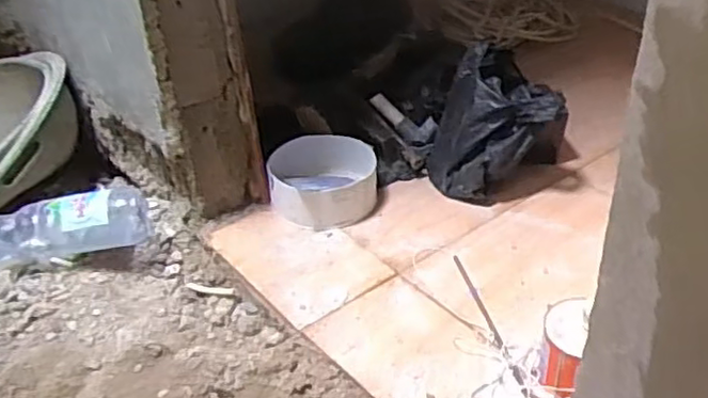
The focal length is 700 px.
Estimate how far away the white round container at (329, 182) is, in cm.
114.3
